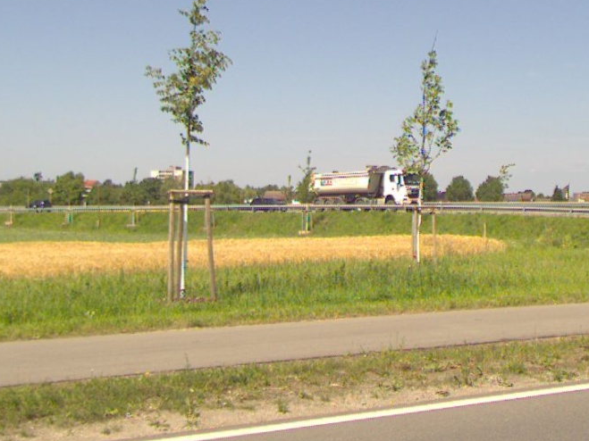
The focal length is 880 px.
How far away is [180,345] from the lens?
364 inches

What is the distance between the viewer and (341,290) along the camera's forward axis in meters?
14.3

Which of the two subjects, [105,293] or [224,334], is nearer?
[224,334]

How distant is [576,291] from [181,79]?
24.5ft

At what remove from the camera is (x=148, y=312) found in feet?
39.0

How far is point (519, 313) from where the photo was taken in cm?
1189

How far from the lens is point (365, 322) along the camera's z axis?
37.1ft

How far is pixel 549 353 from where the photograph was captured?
7979 millimetres

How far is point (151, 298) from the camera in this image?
13.1m

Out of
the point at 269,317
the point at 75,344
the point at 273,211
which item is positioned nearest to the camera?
the point at 75,344

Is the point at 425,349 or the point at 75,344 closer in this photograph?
the point at 425,349

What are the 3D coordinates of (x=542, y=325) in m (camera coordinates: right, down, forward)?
(3.03, 1.24, 10.61)

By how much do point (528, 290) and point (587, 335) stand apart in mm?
5883

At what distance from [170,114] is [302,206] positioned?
186 feet

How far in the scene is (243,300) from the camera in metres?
13.2

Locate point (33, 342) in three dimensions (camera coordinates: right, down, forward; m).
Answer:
(-2.88, 1.30, 10.02)

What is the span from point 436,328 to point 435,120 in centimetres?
1476

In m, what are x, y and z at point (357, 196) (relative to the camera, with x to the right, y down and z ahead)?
(5.11, -1.83, 70.27)

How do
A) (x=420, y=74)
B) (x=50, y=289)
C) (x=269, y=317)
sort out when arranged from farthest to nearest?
(x=420, y=74)
(x=50, y=289)
(x=269, y=317)

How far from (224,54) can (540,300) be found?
248 inches

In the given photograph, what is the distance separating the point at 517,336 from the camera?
951cm

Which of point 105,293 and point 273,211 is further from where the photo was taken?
point 273,211

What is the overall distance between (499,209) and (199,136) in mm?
44011
